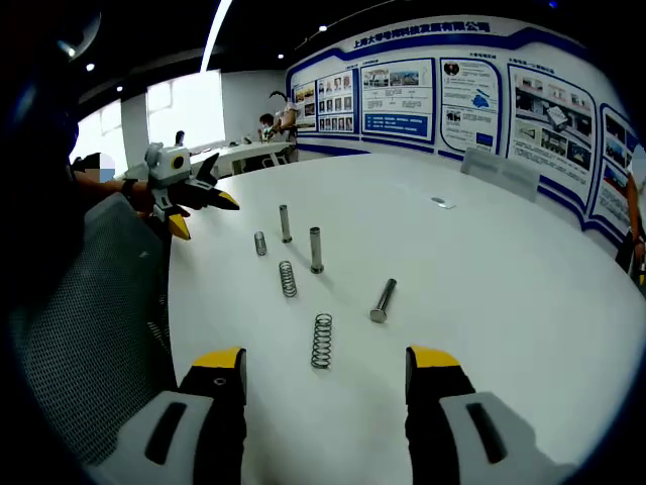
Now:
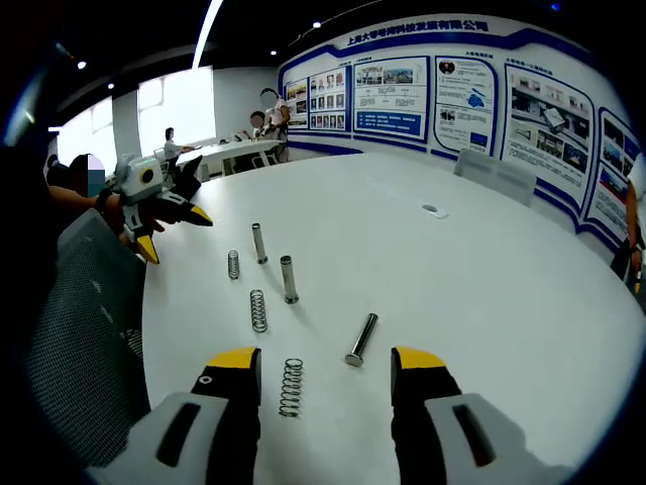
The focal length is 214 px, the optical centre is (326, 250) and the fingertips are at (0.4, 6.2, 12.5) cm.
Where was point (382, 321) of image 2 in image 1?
[400, 288]
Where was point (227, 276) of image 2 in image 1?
[255, 253]
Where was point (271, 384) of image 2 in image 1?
[300, 342]
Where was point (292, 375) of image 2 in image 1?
[323, 328]
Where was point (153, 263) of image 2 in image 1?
[184, 238]
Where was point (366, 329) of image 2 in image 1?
[387, 292]
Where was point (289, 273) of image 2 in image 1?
[317, 244]
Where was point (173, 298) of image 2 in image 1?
[200, 273]
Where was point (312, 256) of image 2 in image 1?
[333, 240]
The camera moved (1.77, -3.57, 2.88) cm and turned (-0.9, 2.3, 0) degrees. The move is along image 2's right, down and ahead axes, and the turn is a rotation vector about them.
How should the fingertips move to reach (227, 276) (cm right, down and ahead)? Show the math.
Same point in image 1: (255, 253)
Lens distortion: too large to triangulate
Estimated depth ~ 26.8 cm
Right of the camera ~ -13.5 cm
Down from the camera ~ 3.6 cm
Offset = (right, down, depth) - fingertips = (-13.5, 3.6, 26.8) - (0.4, 6.2, 12.5) = (-13.9, -2.6, 14.3) cm
Between the fingers? no
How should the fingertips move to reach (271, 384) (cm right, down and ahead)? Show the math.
Same point in image 1: (300, 342)
Lens distortion: too large to triangulate
Estimated depth ~ 15.2 cm
Right of the camera ~ -4.8 cm
Down from the camera ~ 11.4 cm
Offset = (right, down, depth) - fingertips = (-4.8, 11.4, 15.2) - (0.4, 6.2, 12.5) = (-5.2, 5.2, 2.7) cm
Between the fingers? no
